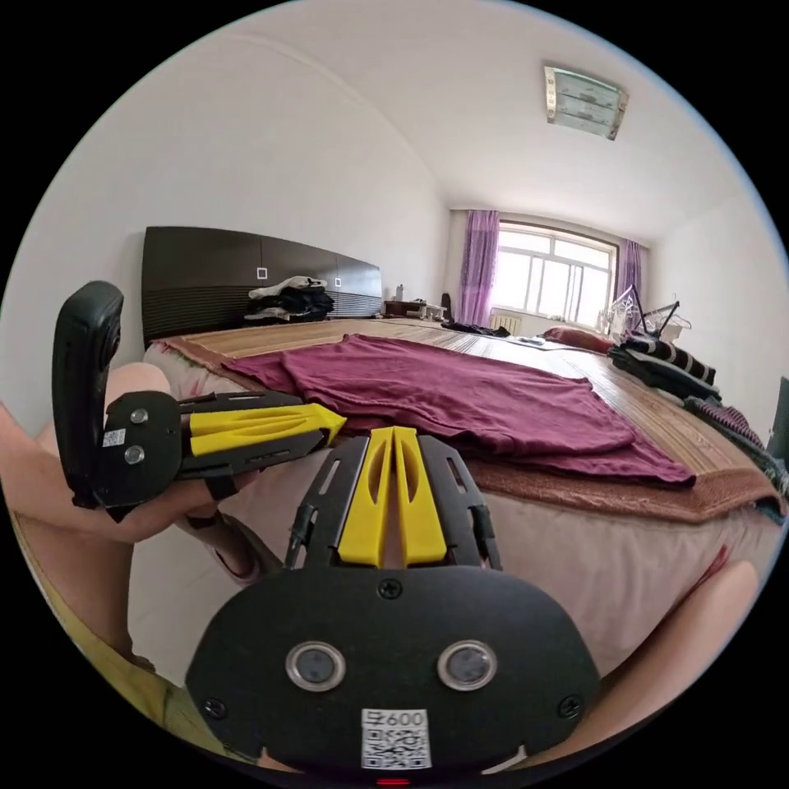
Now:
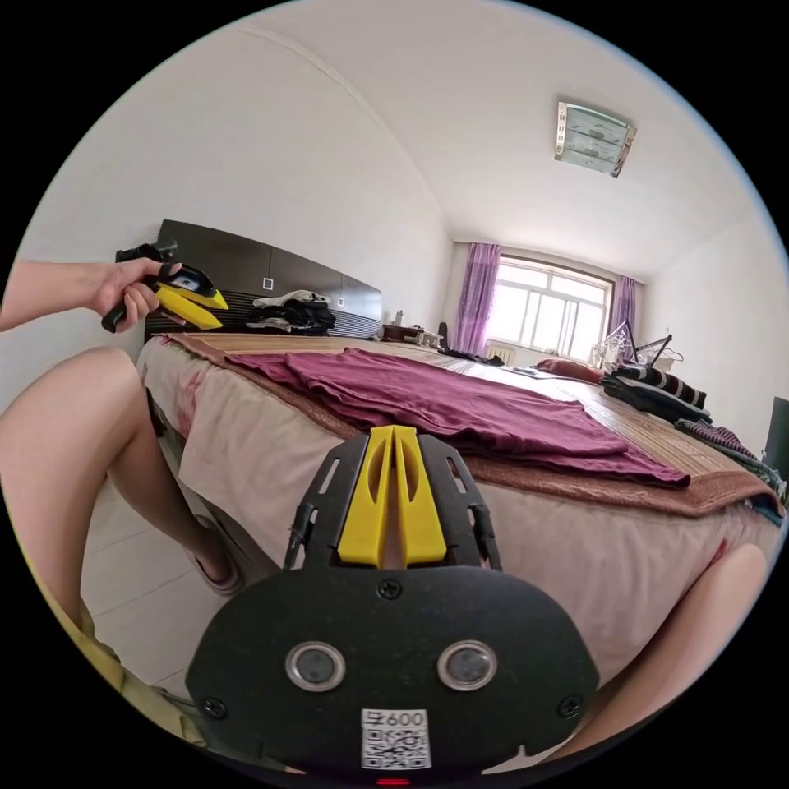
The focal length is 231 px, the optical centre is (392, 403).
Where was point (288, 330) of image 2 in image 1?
[287, 319]
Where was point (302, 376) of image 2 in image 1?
[299, 382]
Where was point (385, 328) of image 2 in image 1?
[386, 304]
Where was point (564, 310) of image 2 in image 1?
[568, 275]
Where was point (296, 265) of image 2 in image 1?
[288, 250]
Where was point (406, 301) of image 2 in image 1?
[406, 274]
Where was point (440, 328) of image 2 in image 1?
[443, 299]
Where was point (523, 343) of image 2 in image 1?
[528, 310]
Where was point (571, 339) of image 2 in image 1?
[578, 304]
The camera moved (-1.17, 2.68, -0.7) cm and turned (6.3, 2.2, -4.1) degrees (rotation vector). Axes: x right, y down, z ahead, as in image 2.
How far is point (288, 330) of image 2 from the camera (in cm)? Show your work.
Match in image 1: (287, 319)
Lens distortion: too large to triangulate
Estimated depth ≈ 106.7 cm
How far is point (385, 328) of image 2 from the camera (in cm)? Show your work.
Match in image 1: (386, 304)
Lens distortion: small
With the camera's turn undone = (386, 304) rotated by (-6.3, -2.2, 4.1) degrees = (383, 332)
Parallax in y = 332 - 328 = 4 px, too small to triangulate
Estimated depth ≈ 281.6 cm
